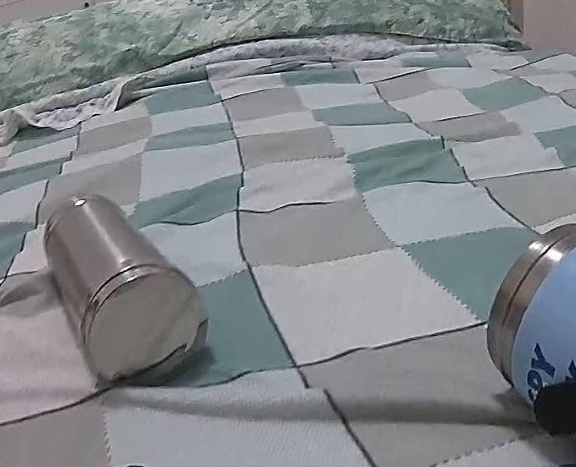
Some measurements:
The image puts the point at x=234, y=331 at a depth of 0.333 meters.
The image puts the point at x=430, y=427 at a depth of 0.243 meters.
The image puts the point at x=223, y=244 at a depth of 0.437 meters.
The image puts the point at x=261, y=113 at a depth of 0.782 meters.
